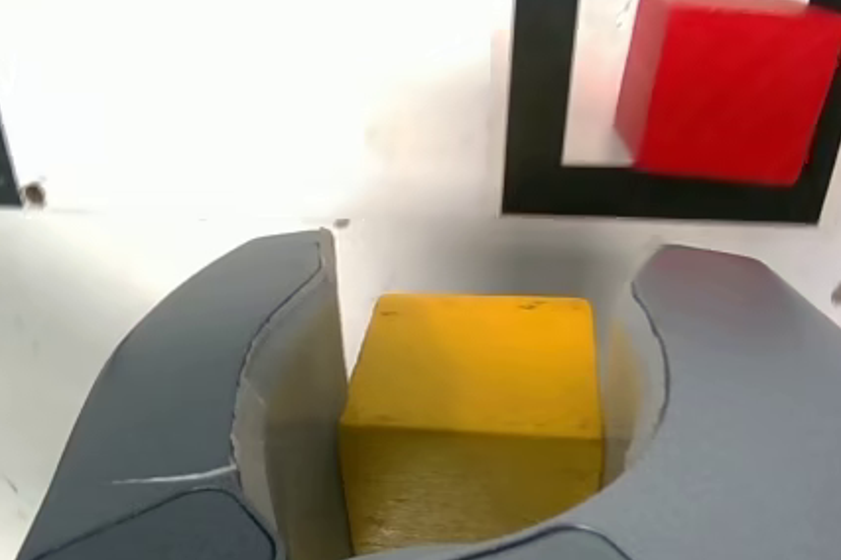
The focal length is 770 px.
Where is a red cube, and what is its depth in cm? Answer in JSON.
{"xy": [729, 71], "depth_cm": 18.3}
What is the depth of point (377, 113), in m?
0.241
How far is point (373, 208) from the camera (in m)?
0.257
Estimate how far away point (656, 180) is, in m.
0.239
